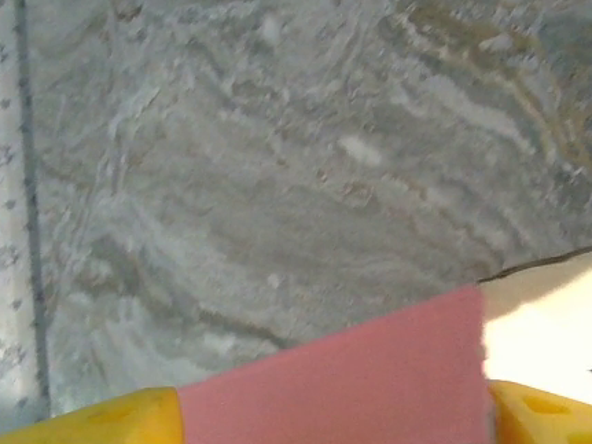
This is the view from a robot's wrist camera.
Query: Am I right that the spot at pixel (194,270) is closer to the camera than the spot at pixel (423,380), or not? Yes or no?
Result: No
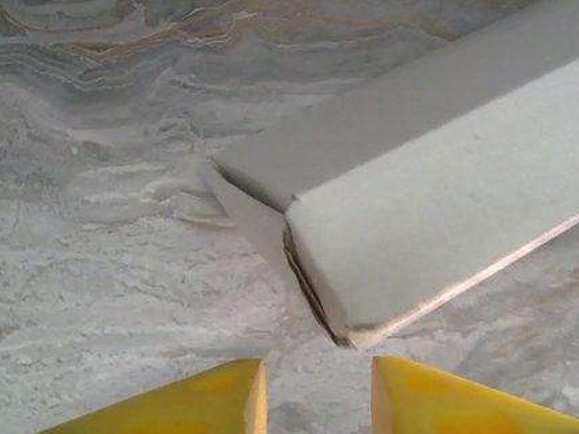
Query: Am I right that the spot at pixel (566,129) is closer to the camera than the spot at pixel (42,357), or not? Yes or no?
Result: Yes
